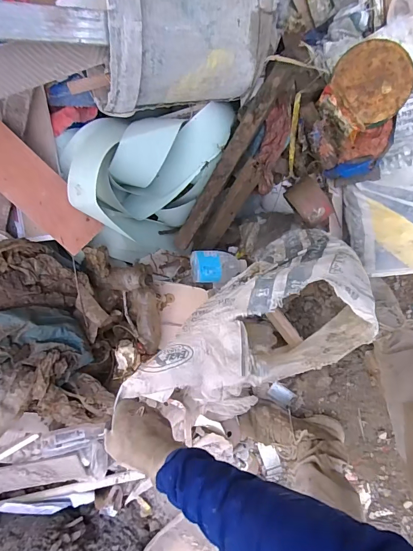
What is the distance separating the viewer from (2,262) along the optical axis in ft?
2.44

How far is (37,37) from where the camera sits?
54.0cm

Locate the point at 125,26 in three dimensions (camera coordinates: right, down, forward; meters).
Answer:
(-0.129, -0.395, 0.567)

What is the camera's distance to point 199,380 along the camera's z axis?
49.6 centimetres

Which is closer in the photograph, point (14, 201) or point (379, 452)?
point (14, 201)

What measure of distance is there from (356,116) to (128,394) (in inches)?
27.59

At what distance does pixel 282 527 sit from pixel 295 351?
298 mm

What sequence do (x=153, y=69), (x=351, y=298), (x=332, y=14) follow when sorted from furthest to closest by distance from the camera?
(x=332, y=14)
(x=153, y=69)
(x=351, y=298)

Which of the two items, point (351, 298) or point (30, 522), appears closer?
point (351, 298)

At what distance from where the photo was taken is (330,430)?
95.1 centimetres

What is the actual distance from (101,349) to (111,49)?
642 millimetres

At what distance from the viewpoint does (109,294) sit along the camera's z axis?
90.3cm

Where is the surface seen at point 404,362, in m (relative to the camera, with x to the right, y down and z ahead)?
(0.409, 0.179, 0.738)

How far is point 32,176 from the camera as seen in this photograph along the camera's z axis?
0.74 meters

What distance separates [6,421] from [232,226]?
2.301 ft

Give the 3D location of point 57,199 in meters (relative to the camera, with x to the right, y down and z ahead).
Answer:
(-0.317, -0.162, 0.759)

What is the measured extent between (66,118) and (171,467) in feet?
2.42

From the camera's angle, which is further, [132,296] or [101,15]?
[132,296]

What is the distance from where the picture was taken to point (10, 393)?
31.44 inches

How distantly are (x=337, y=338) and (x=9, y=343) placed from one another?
0.66 m

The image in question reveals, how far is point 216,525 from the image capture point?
0.36 m

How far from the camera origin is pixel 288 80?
0.78 meters

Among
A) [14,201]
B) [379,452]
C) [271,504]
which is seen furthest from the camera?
[379,452]
